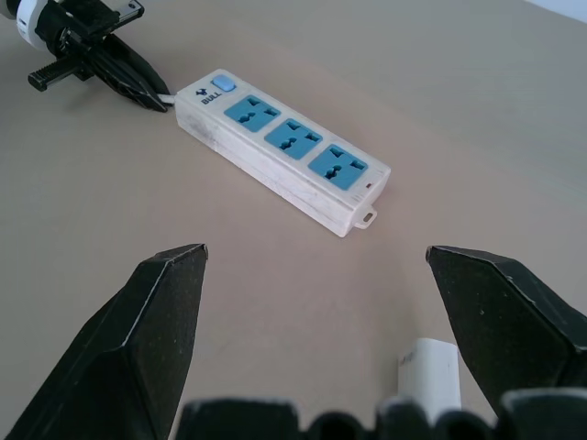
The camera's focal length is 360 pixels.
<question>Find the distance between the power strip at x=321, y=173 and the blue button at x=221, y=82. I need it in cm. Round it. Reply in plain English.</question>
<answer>The distance separating the power strip at x=321, y=173 and the blue button at x=221, y=82 is roughly 12 cm.</answer>
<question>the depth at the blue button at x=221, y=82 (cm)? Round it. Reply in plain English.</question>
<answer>The blue button at x=221, y=82 sits 30 cm from the camera.</answer>
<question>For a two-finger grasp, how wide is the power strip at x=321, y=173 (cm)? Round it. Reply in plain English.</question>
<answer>Side to side, the width of the power strip at x=321, y=173 is about 6 cm.</answer>
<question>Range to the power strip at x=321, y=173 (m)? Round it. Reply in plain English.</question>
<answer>The power strip at x=321, y=173 has a depth from the camera of 0.26 m.</answer>
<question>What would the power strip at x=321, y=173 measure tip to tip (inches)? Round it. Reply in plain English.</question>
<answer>The longest visible dimension of the power strip at x=321, y=173 is 7 in.</answer>
